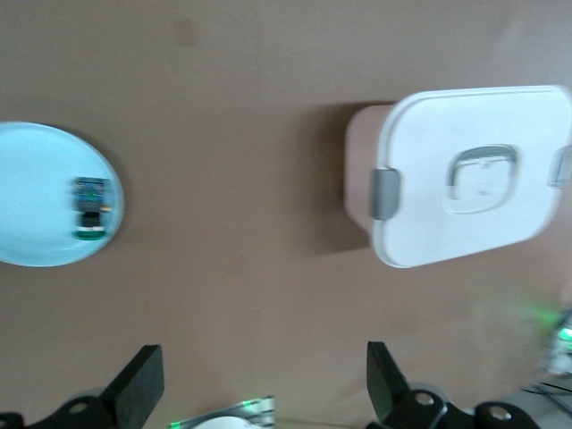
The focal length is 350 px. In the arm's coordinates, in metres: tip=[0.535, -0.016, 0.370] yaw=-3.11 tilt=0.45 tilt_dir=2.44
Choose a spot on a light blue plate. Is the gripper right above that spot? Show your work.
Light blue plate: at (42, 158)
Spot straight below the gripper: (192, 171)
Offset right in the picture ≈ -0.178 m
Offset up in the picture ≈ 0.035 m
Picture right, in the arm's axes = (cos(yaw), sin(yaw)) = (cos(-3.11), sin(-3.11)) = (-1.000, -0.032)
Picture up, in the arm's axes = (-sin(yaw), cos(yaw)) = (0.032, -1.000)
Move = offset right * picture right + offset up * picture up = -0.178 * (-1.000, -0.032) + 0.035 * (0.032, -1.000) = (0.179, -0.029) m
New position = tip + move = (0.535, -0.016) + (0.179, -0.029) = (0.714, -0.045) m
Distance to move = sqrt(0.179^2 + (-0.029)^2) = 0.181 m
Lined up (within 0.02 m)? 0.181 >= 0.02, so no
